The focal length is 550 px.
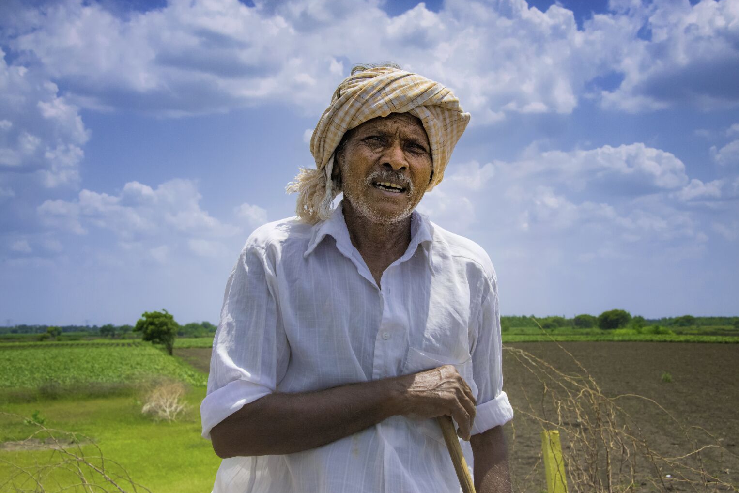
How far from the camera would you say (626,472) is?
29.6 ft

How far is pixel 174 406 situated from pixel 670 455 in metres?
14.8

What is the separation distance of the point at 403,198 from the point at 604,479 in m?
6.04

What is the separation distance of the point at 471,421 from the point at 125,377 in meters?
28.0

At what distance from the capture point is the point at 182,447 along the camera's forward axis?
13.5 metres

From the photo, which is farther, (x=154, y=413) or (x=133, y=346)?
(x=133, y=346)

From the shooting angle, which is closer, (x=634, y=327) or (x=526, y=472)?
(x=526, y=472)

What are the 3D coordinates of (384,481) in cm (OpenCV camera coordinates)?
(4, 61, 144)

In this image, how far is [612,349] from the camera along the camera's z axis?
34.2 metres

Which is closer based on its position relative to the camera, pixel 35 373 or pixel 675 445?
pixel 675 445

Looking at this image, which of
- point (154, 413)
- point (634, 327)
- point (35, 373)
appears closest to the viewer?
point (154, 413)

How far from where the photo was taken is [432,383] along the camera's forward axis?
5.05ft

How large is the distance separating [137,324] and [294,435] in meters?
57.0

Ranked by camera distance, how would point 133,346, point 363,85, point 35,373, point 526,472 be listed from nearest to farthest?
point 363,85 < point 526,472 < point 35,373 < point 133,346

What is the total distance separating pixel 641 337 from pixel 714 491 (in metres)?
51.0

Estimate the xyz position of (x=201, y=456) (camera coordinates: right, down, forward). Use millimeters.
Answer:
(-3692, 4612, 12107)

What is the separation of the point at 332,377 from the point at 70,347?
56665mm

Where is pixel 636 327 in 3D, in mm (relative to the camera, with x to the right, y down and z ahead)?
(30267, 9192, 63129)

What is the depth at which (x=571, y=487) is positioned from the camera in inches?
213

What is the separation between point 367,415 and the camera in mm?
1446

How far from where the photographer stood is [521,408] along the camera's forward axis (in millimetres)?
18107

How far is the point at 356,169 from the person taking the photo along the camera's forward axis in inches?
66.9

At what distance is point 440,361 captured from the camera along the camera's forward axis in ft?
5.35
